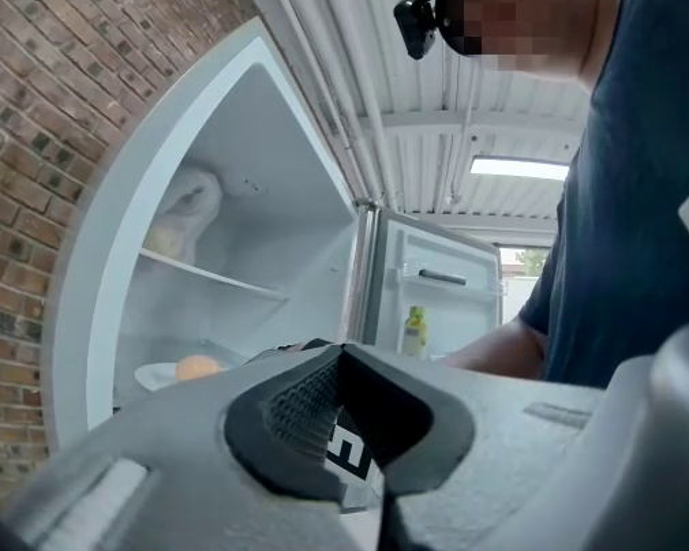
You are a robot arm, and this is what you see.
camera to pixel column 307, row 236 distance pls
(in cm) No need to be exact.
55 cm

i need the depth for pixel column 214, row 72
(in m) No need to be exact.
0.11 m

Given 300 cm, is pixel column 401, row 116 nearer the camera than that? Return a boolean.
True

